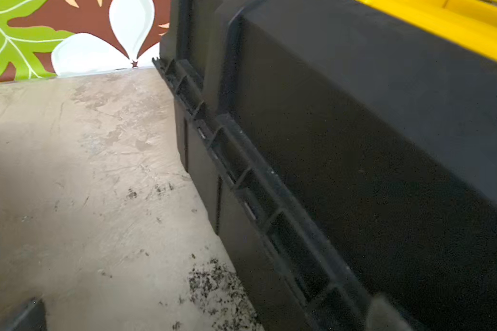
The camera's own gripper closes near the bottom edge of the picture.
Measured at the fingertips, my distance to the black toolbox @ (441, 143) is 77mm.
